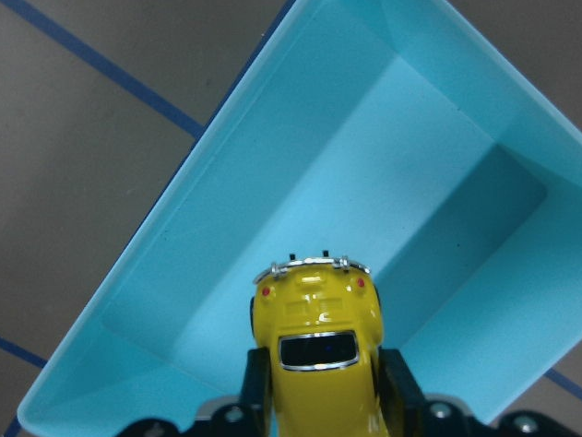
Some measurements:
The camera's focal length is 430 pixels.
d(the point at (217,181), the point at (87,80)) (inches):
4.3
the point at (491,57) camera distance (inches):
8.3
d(the point at (319,282), the point at (182,80)) (inches):
8.0
the point at (491,57) → the point at (28,372) length (inches):
16.2
depth to the point at (87,80) (inches):
11.3
proximity winner the point at (217,181) vs the point at (28,372):
point at (217,181)
